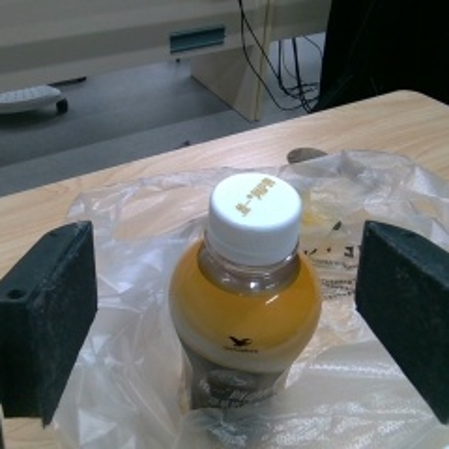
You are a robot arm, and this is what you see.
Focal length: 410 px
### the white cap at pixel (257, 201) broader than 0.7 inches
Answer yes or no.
Yes.

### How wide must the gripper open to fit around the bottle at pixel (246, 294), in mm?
55 millimetres.

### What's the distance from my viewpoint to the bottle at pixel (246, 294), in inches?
5.4 inches.

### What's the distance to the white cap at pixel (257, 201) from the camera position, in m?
0.130 metres.

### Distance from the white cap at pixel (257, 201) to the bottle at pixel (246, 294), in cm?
3.2 centimetres.

